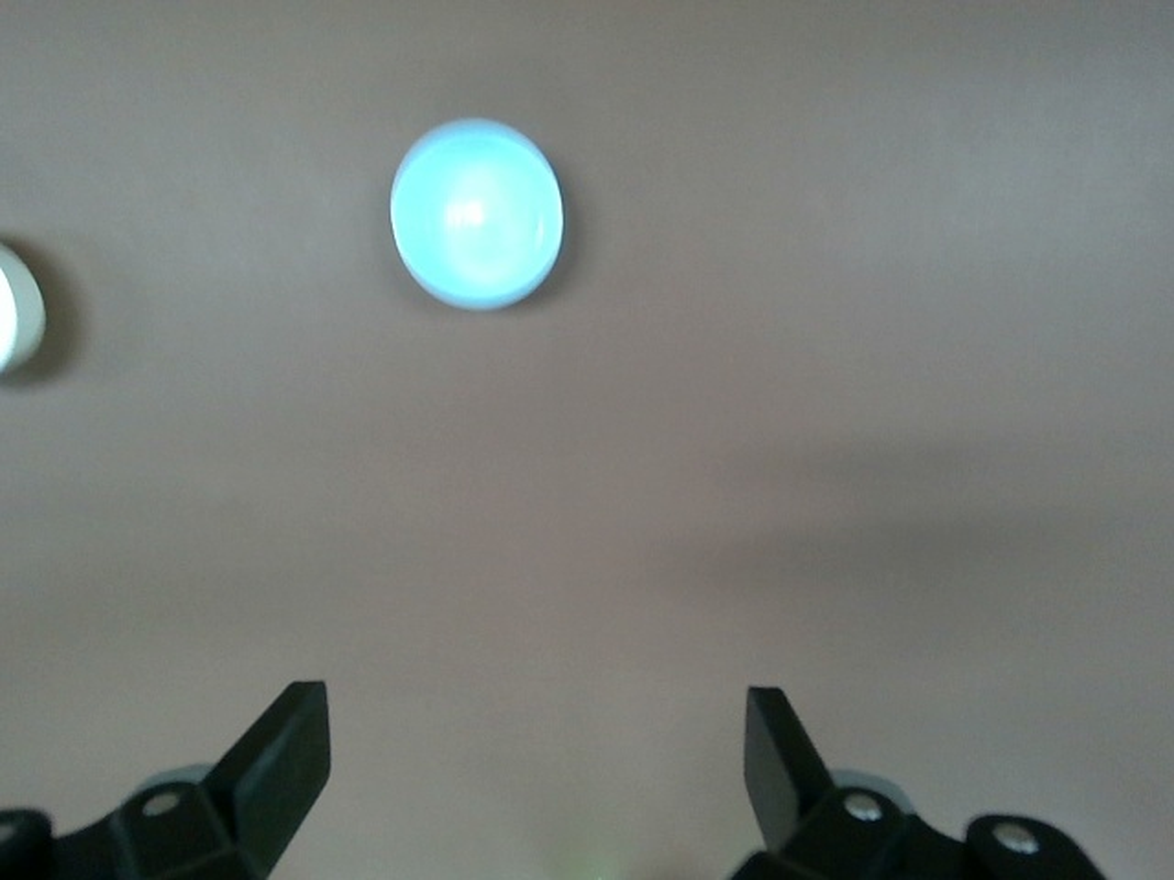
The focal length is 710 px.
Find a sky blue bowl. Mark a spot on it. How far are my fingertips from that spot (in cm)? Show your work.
Where the fingertips would meet: pixel (544, 701), depth: about 16.4 cm
Sky blue bowl: pixel (474, 191), depth: about 51.9 cm
Ahead = object depth - fingertip depth = 51.9 - 16.4 = 35.5 cm
Right of the fingertips: about -7.5 cm
Down from the fingertips: about -24.4 cm
Straight-line distance = sqrt(ahead^2 + right^2 + down^2) = sqrt(35.5^2 + (-7.5)^2 + (-24.4)^2) = 43.7 cm
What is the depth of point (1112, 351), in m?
0.56
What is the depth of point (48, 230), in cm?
54.2
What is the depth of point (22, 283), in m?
0.53
